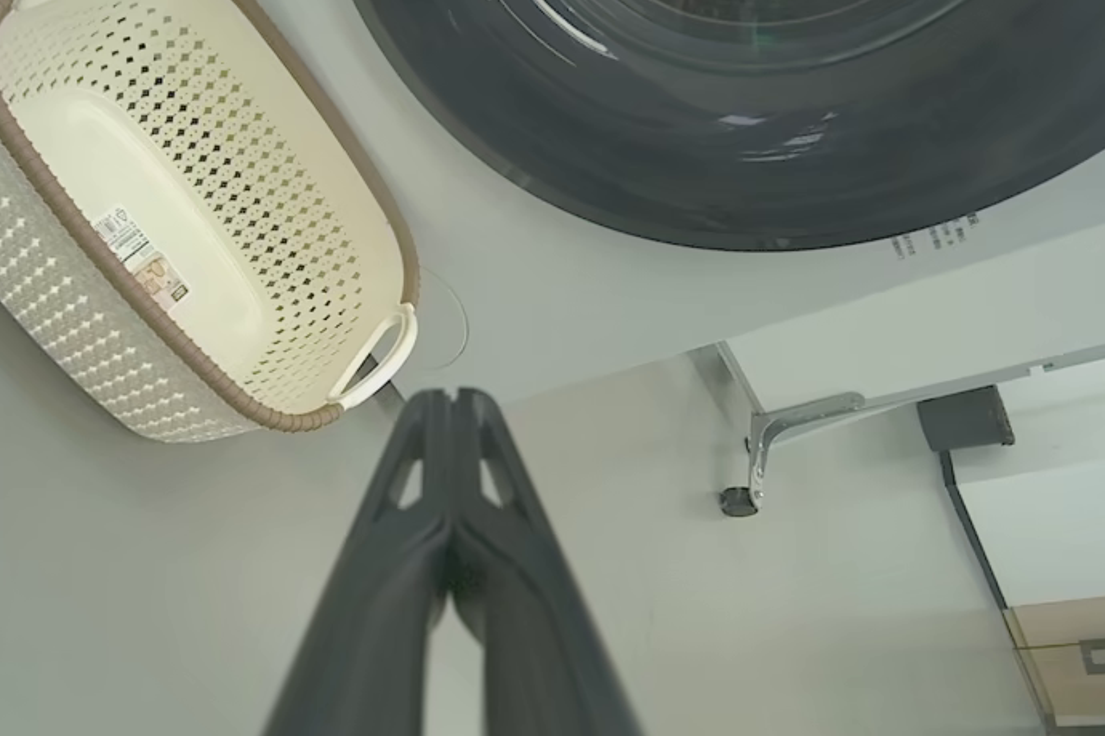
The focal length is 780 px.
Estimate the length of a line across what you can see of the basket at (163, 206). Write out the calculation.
Real size ≈ 24.0 cm
Opposite edges: (17, 321), (317, 86)
Apparent size = √((317 - 17)² + (321 - 86)²) = 381 px
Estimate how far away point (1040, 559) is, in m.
3.56
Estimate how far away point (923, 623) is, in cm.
212.5
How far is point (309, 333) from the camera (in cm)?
56.4
